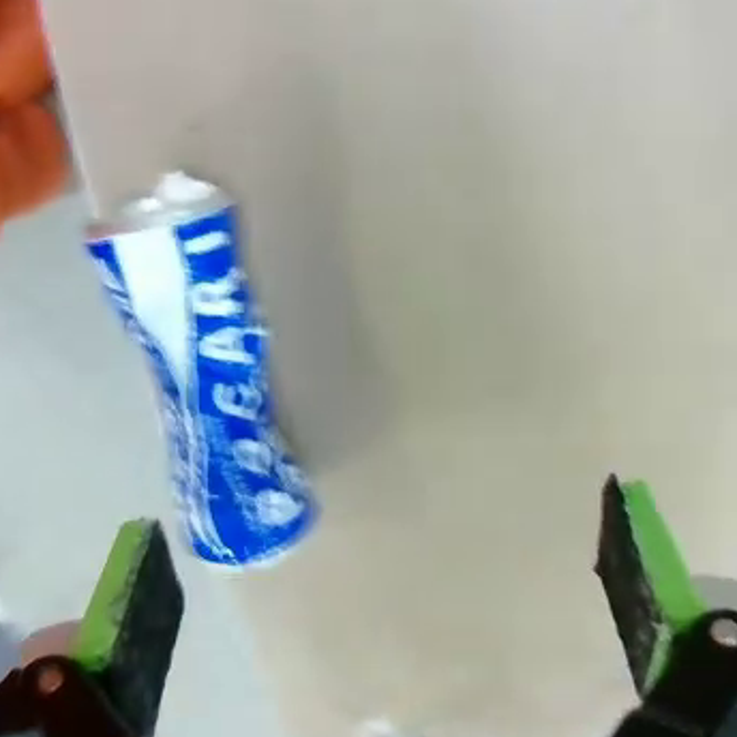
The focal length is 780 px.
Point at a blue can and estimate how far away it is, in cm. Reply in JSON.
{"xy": [198, 390], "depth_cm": 25.0}
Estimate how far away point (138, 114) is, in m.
0.265
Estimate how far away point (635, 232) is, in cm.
25.7
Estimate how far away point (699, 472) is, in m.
0.285
